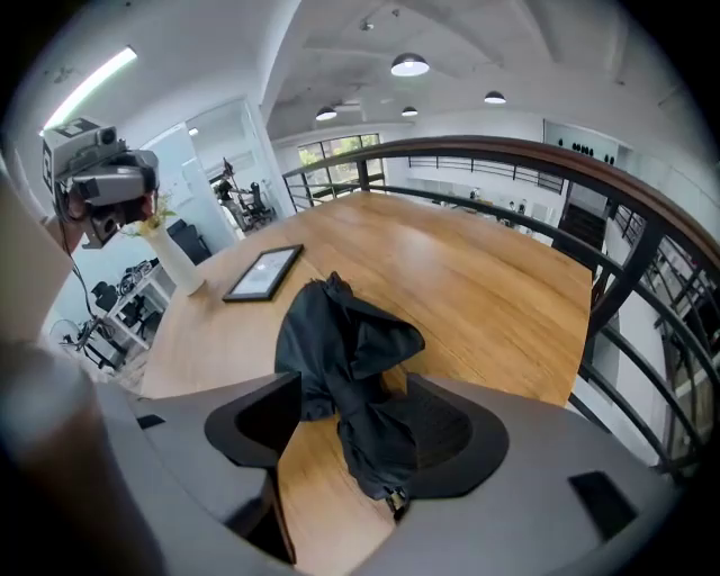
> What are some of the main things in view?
Wooden table, black fabric item, framed picture, vase, railing, gripper
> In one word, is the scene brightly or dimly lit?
Brightly
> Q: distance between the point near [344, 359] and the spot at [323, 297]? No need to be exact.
7 cm
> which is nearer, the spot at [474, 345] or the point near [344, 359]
the point near [344, 359]
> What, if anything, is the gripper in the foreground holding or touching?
Its jaws are around or next to a black fabric item on the table, but it isn't clear whether they are gripping it.
